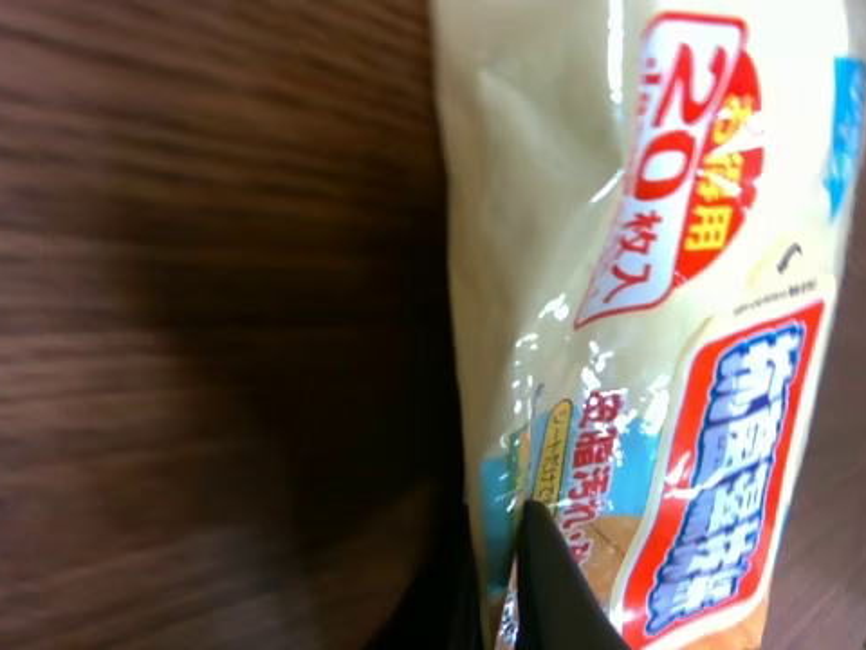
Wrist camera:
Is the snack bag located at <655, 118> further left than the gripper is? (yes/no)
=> No
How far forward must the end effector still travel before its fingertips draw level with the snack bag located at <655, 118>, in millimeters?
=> Approx. 23 millimeters
